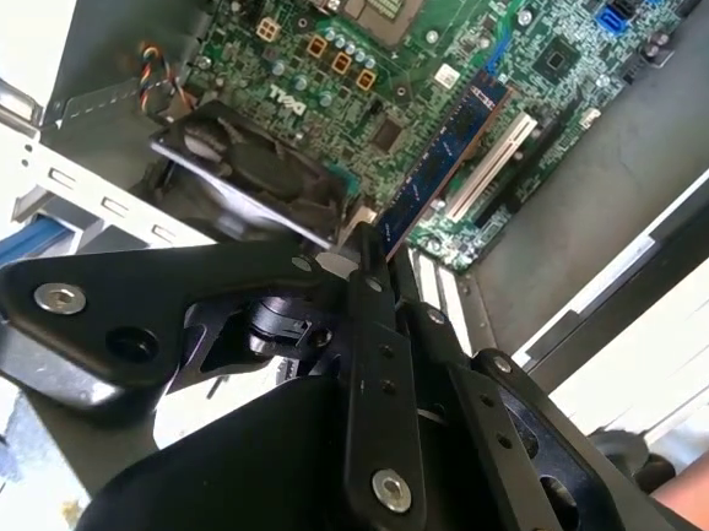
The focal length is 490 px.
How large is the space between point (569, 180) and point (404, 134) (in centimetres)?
11.5

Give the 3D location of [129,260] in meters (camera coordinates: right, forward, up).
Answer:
(-0.040, 0.086, 0.001)

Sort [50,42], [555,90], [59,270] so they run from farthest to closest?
[555,90] > [50,42] > [59,270]

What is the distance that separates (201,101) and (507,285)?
242 millimetres

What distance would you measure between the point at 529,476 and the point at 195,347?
6.2cm

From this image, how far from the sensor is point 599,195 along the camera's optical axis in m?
0.28

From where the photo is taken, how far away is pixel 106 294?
0.08 m

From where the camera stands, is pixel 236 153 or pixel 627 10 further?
pixel 627 10

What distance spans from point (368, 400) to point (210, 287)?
0.120 feet

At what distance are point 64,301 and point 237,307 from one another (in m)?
0.03

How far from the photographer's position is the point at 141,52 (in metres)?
0.26

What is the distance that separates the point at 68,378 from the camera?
6.6 cm

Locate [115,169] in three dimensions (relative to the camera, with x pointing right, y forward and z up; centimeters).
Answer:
(-10.2, 20.9, 4.1)

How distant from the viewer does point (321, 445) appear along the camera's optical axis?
0.07 meters

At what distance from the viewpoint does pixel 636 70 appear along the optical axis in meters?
0.30

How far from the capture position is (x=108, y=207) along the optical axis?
0.20 meters

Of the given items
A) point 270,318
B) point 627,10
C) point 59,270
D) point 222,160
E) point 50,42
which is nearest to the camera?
point 59,270

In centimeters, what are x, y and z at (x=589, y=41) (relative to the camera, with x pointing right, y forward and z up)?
(14.6, 30.0, 14.0)

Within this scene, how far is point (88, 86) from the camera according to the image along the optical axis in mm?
221

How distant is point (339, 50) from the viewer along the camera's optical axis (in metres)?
0.31

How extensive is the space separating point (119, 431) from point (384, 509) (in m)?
0.04

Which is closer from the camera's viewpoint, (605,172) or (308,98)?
(605,172)

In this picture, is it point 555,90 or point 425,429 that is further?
point 555,90
